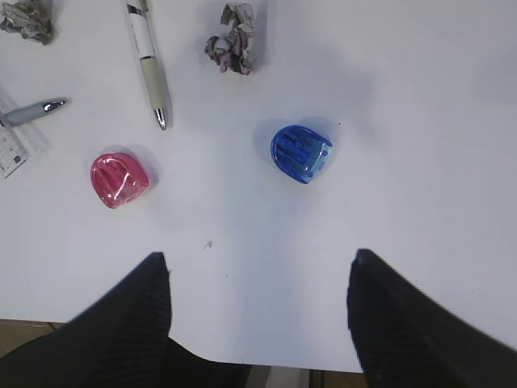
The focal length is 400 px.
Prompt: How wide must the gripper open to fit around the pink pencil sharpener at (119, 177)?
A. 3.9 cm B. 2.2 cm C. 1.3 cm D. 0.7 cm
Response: A.

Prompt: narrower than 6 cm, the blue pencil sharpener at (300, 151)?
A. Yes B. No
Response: A.

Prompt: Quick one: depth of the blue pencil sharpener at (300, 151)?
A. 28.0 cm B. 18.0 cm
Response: A.

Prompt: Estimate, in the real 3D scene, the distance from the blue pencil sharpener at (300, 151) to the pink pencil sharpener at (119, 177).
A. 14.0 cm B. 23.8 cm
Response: A.

